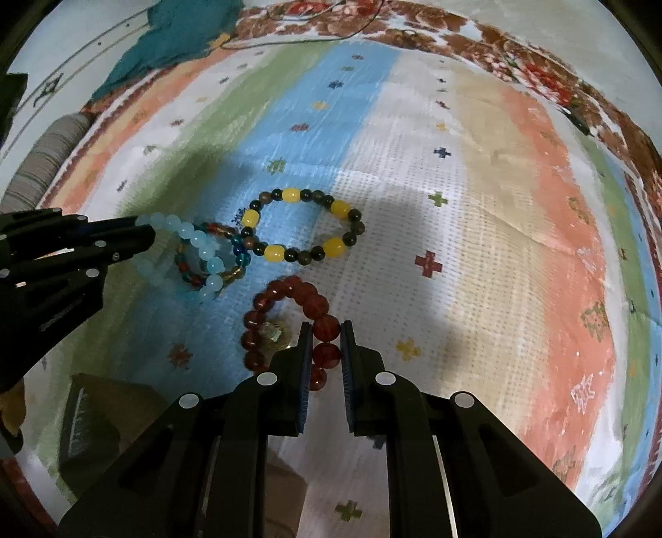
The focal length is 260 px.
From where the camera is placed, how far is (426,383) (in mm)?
135

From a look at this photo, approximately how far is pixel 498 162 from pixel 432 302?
0.184 m

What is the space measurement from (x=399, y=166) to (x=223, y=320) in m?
0.184

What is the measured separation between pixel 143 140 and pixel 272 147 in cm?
21.7

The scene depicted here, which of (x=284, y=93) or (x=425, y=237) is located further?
(x=284, y=93)

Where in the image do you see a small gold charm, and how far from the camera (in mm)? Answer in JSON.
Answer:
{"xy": [273, 333], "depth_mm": 152}

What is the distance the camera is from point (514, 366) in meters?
0.133

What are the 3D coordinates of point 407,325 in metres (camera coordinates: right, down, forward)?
(0.048, 0.034, 0.150)

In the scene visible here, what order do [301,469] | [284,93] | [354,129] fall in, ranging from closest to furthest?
[301,469]
[354,129]
[284,93]

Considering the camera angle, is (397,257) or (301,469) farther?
(397,257)

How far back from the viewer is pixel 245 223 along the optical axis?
0.595ft

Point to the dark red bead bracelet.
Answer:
(290, 292)

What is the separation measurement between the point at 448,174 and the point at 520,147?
0.494 ft

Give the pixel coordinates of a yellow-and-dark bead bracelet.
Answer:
(304, 230)

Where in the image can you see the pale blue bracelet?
(203, 253)

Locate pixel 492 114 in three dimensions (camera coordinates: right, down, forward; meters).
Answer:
(0.225, -0.217, 0.251)

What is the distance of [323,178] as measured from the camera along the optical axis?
199 mm

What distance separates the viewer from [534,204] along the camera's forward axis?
185mm

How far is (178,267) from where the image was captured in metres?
0.174

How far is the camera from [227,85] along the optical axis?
0.291 m

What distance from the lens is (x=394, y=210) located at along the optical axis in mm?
182
